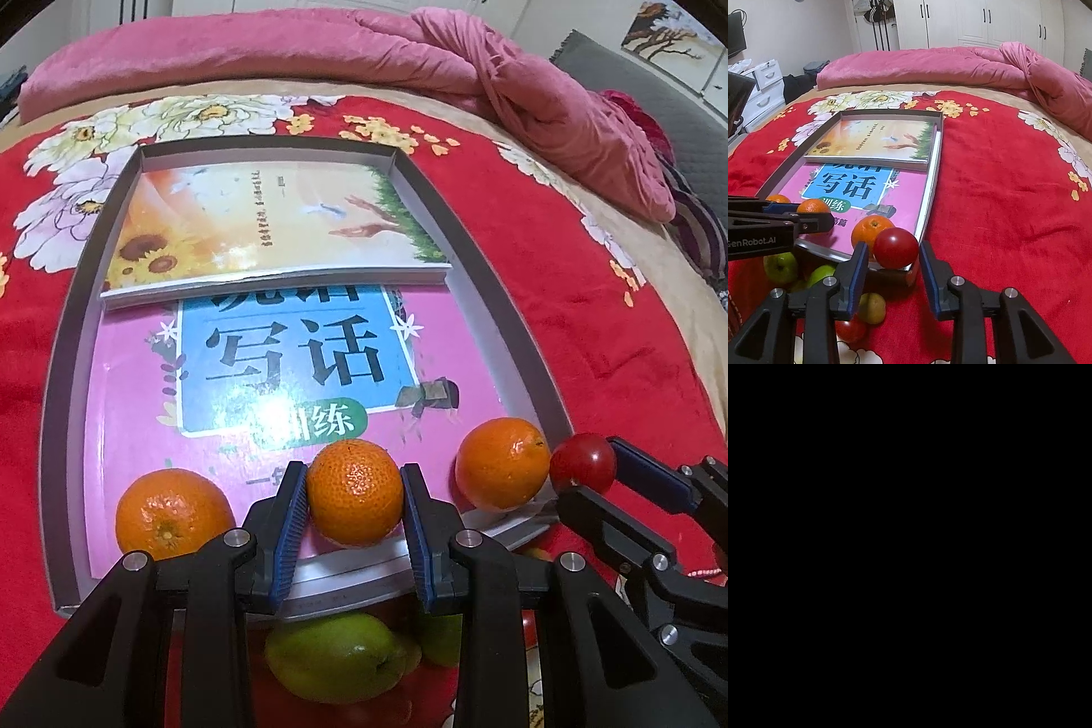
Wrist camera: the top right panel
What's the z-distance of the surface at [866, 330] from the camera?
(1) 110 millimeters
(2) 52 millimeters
1
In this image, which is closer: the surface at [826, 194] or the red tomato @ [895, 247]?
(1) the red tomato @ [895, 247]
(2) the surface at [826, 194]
1
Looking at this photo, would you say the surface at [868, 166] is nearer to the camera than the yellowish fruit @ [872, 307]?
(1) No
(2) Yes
1
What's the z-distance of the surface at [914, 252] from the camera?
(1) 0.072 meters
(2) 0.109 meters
2
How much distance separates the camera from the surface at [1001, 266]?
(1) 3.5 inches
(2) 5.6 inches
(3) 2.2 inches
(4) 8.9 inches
2
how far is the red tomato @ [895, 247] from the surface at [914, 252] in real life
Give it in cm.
1.3 centimeters
